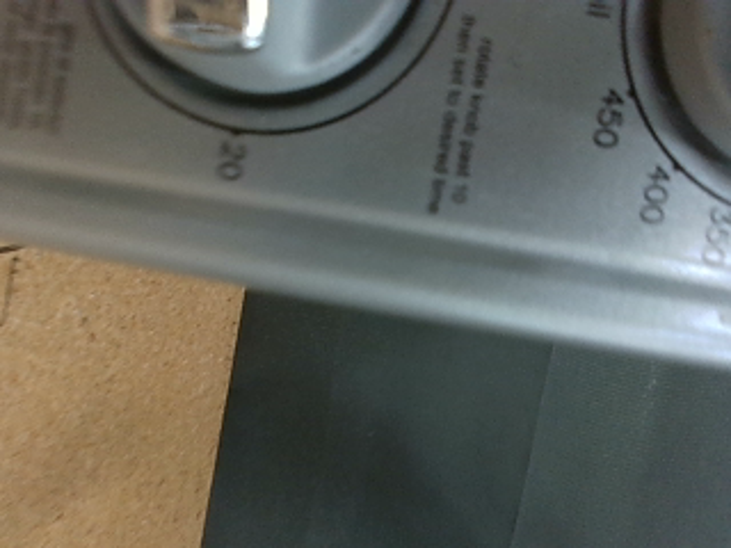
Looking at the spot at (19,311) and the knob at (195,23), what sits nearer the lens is the knob at (195,23).
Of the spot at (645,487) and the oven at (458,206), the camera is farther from the spot at (645,487).
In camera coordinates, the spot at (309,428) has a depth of 44.3cm.
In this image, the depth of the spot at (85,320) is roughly 27.0cm.
